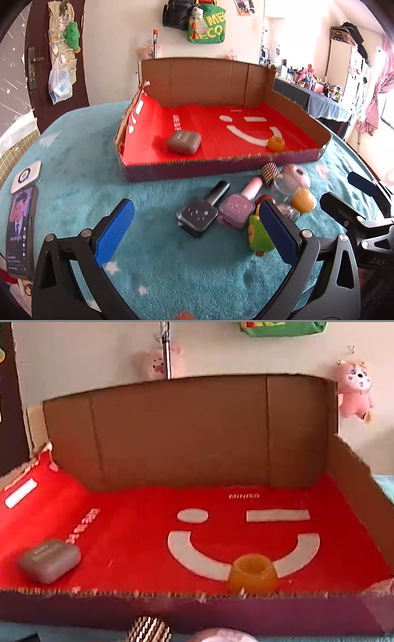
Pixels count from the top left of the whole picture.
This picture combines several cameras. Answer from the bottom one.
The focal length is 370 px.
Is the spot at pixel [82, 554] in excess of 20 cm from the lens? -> Yep.
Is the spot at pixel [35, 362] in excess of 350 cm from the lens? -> Nope.
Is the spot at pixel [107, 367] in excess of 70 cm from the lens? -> Yep.
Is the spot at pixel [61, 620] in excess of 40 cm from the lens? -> Nope.
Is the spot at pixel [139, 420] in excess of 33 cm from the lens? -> Yep.
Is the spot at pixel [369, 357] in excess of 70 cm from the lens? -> Yep.
